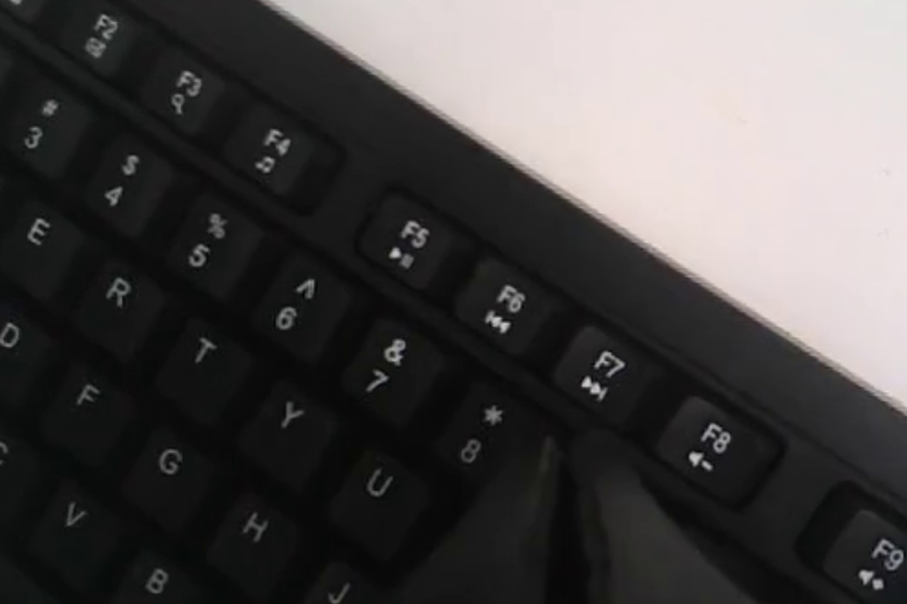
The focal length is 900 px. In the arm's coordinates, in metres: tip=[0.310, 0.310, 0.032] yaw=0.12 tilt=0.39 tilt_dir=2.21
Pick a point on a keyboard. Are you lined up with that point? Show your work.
Keyboard: pixel (274, 312)
Where the gripper would land: (587, 505)
Error right in the picture ≈ -0.054 m
Error up in the picture ≈ 0.029 m
Picture right, in the arm's axes = (cos(yaw), sin(yaw)) = (cos(0.12), sin(0.12)) = (0.993, 0.120)
Picture up, in the arm's axes = (-sin(yaw), cos(yaw)) = (-0.120, 0.993)
Move = error right × picture right + error up × picture up = -0.054 × (0.993, 0.120) + 0.029 × (-0.120, 0.993) = (-0.057, 0.022) m
Goal = tip + move = (0.310, 0.310) + (-0.057, 0.022) = (0.253, 0.332) m
Distance to move = √((-0.057)² + 0.022²) = 0.061 m
Lined up (within 0.02 m)? 0.061 ≥ 0.02, so no
